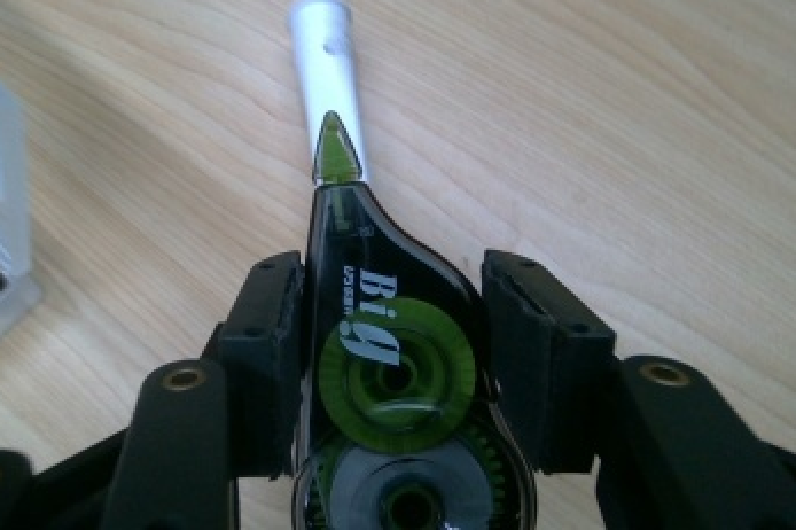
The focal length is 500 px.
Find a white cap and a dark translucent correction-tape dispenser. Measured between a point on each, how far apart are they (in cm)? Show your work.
White cap: at (324, 58), depth ≈ 18.3 cm
Dark translucent correction-tape dispenser: at (386, 347), depth ≈ 8.8 cm
Difference across the image ≈ 9.0 cm
Depth difference = 18.3 - 8.8 = 9.5 cm
Straight-line distance = sqrt(difference across the image^2 + depth difference^2) = sqrt(9.0^2 + 9.5^2) = 13.1 cm
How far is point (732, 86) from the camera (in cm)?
20.5
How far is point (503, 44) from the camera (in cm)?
21.2
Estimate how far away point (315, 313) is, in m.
0.091
